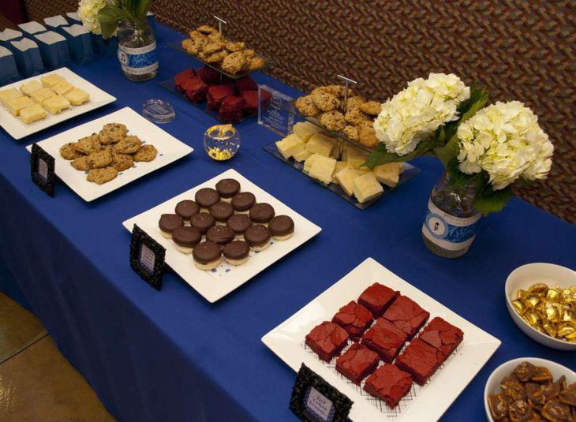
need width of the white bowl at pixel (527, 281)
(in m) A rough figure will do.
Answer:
0.14 meters
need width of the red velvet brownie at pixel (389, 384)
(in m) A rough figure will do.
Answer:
0.06 meters
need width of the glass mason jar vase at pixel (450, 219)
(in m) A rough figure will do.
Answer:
0.09 meters
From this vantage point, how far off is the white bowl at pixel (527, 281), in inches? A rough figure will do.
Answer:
53 inches
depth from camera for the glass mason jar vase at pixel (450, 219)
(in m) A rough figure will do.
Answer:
1.35 meters
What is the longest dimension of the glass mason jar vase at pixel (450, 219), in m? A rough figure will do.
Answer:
0.14 meters
